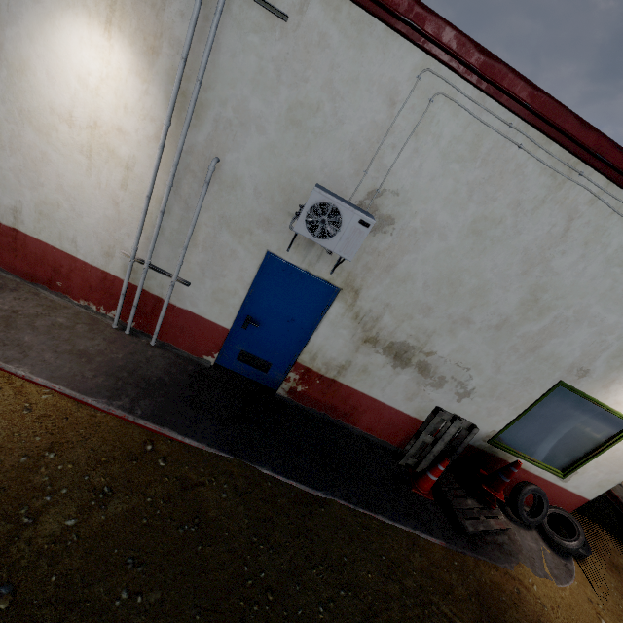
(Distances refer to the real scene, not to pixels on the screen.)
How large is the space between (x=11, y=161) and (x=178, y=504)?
4.57 m

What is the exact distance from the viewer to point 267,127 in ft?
11.4

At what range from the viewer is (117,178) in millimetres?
3857

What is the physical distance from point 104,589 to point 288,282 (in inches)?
139

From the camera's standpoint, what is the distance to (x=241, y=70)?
3.27 m

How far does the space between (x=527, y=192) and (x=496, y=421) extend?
3629 mm

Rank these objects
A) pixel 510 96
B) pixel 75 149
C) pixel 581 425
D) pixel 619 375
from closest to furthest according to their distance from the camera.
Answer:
1. pixel 510 96
2. pixel 75 149
3. pixel 619 375
4. pixel 581 425

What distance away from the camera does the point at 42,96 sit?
11.5ft

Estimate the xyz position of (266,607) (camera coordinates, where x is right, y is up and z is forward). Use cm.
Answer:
(-43, -281, 295)

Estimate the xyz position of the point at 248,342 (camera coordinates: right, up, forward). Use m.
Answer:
(-0.99, -0.48, 4.90)

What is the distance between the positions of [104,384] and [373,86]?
4.67 meters

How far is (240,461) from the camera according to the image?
3.98m

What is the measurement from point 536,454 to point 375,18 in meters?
6.80

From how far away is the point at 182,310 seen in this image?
15.2 ft

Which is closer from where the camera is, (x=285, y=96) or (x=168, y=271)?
(x=285, y=96)

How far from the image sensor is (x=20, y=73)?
3.43 metres

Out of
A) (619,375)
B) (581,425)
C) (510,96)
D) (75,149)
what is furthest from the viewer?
(581,425)

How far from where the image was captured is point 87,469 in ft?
10.4

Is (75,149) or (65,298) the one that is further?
(65,298)

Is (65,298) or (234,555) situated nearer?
(234,555)

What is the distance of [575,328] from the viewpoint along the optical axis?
432 cm

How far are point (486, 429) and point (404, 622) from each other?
3031 millimetres

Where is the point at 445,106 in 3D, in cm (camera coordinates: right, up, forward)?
(141, 216, 328)
